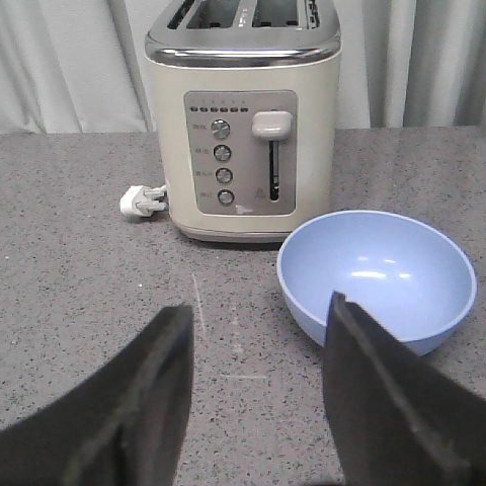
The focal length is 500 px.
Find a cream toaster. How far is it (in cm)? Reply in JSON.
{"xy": [245, 70], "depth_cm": 34.3}
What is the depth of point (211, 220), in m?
0.42
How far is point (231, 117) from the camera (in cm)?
36.3
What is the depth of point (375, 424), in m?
0.09
